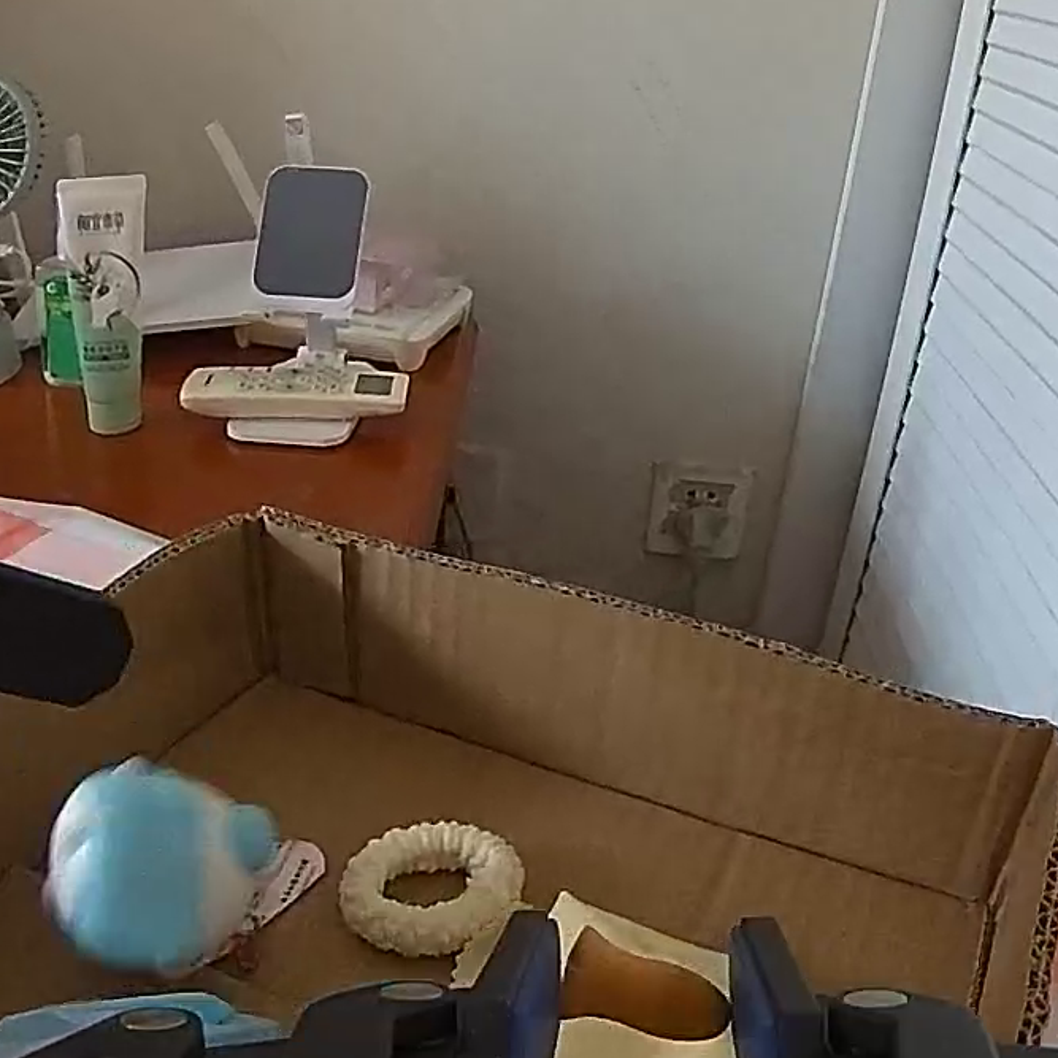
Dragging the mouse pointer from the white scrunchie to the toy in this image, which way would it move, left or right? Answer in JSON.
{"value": "left"}
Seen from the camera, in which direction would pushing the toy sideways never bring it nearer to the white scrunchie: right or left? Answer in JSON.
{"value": "left"}
